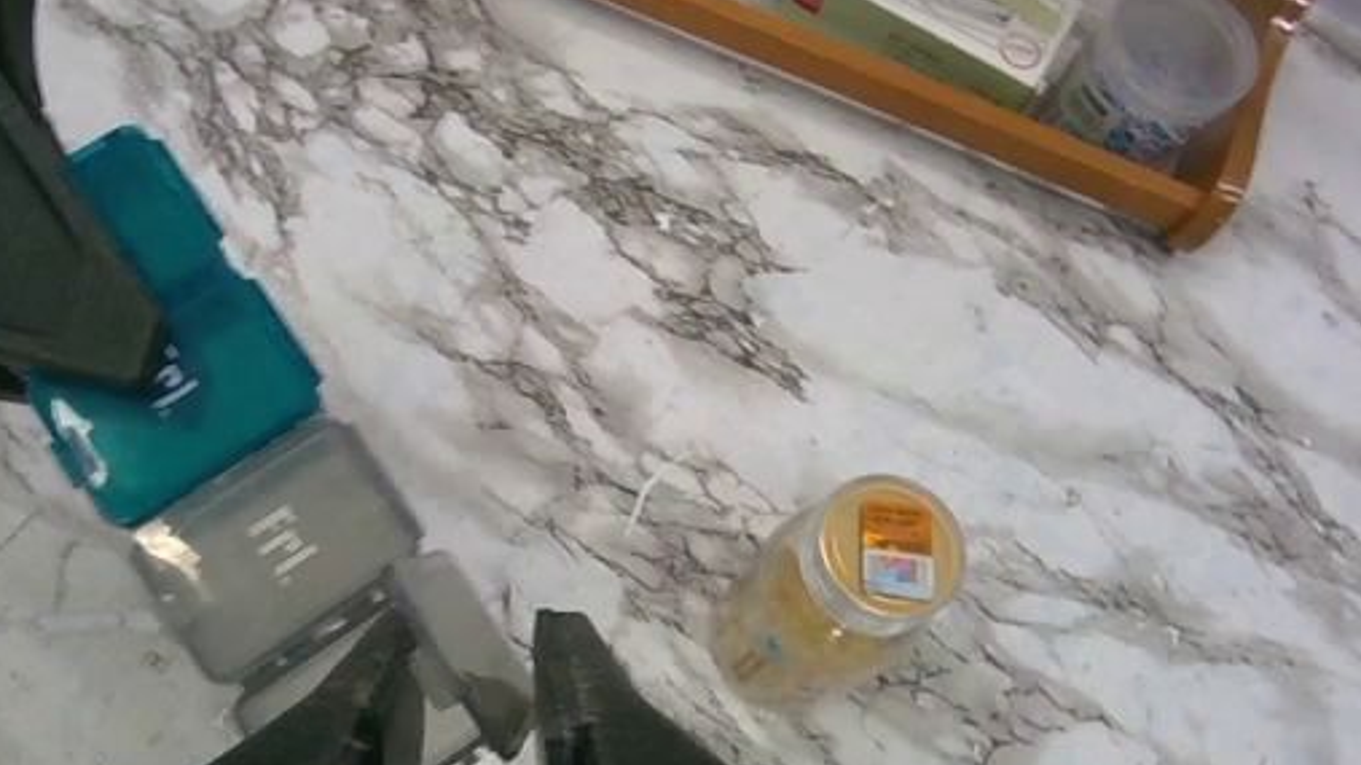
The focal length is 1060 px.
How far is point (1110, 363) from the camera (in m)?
0.41
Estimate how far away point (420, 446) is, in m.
0.37
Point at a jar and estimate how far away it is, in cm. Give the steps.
Position in the image: (849, 581)
Endpoints: (772, 540), (906, 651)
Span in pixels = sqrt((906 - 772)**2 + (651 - 540)**2) = 174 px
Actual span ~ 4.5 cm
Distance from the camera = focal length * actual span / span in pixels = 1060 * 4.5 / 174 = 27.4 cm
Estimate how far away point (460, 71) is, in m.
0.44
